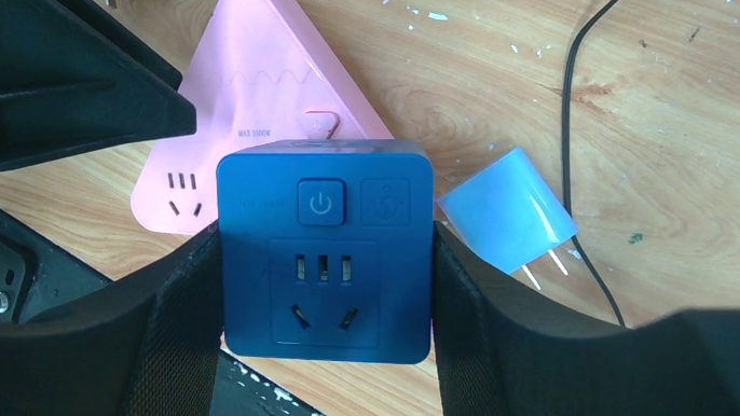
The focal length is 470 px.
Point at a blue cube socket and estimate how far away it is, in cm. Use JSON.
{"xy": [324, 199], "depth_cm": 12.2}
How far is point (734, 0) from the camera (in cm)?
18.4
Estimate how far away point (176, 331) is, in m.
0.10
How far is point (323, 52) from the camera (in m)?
0.20
